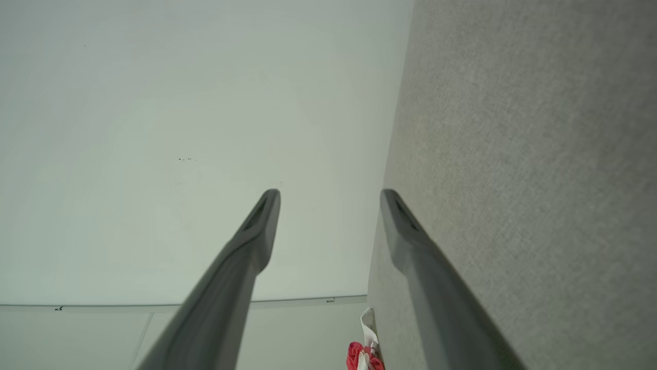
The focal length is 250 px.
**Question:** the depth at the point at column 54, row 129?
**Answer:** Approx. 637 millimeters

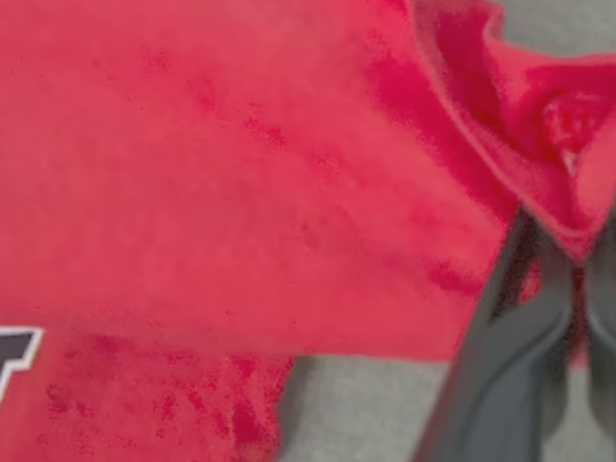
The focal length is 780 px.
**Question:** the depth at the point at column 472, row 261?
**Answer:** Approx. 170 millimeters

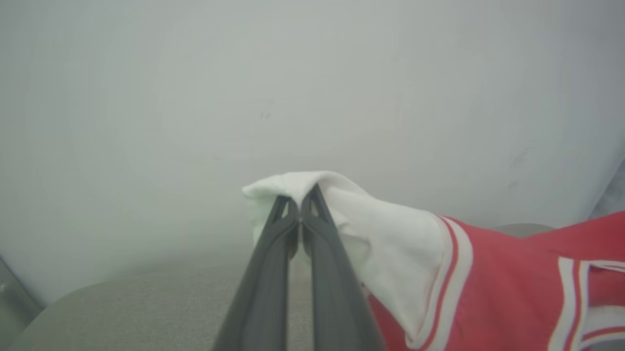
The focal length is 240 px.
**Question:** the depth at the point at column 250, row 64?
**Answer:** Approx. 469 millimeters

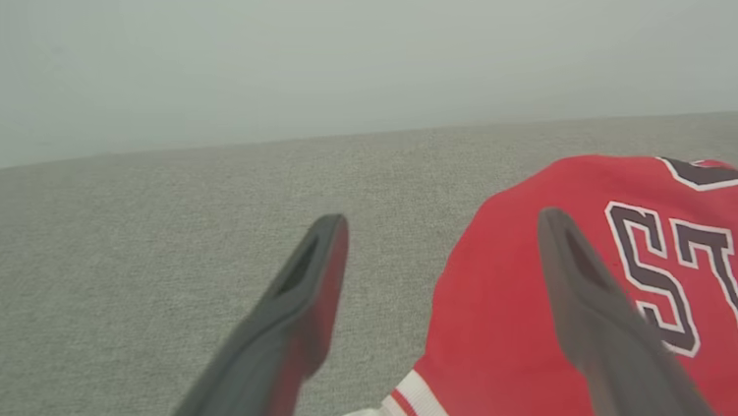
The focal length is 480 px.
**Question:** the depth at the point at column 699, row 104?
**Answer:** Approx. 602 millimeters

